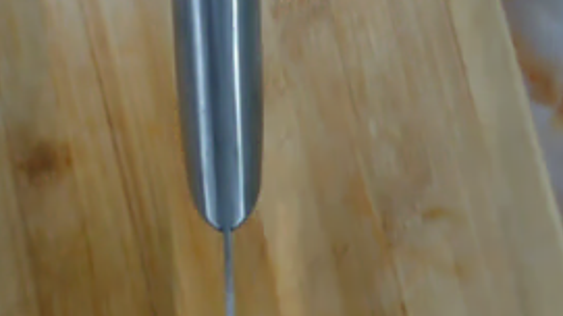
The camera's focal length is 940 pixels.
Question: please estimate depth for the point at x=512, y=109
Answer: 32.6cm.

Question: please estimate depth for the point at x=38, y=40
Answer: 33.0cm.

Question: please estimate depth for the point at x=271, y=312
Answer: 32.1cm.

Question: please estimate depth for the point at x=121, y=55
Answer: 32.9cm.

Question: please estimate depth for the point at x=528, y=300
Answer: 32.1cm.

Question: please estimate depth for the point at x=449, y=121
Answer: 32.6cm.

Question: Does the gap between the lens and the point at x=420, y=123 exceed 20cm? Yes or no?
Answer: Yes.

